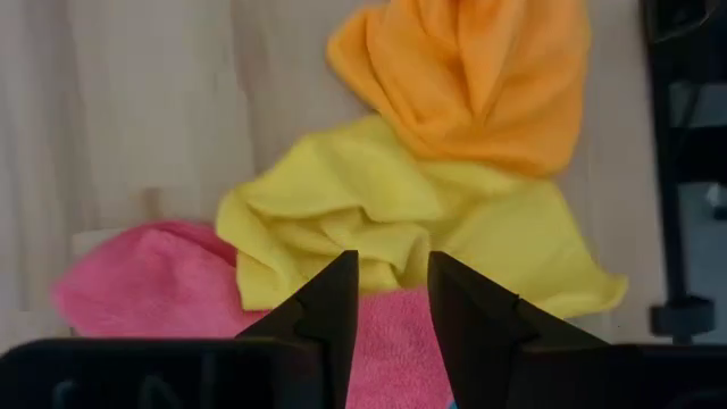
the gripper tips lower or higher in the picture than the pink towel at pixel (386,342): higher
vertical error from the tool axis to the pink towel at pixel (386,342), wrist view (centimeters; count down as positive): +9.7
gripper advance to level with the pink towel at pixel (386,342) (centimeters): 8.5
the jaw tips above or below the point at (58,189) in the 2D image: below
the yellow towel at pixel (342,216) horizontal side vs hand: left
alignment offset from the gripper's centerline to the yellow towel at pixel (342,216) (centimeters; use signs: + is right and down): -2.8, +3.9
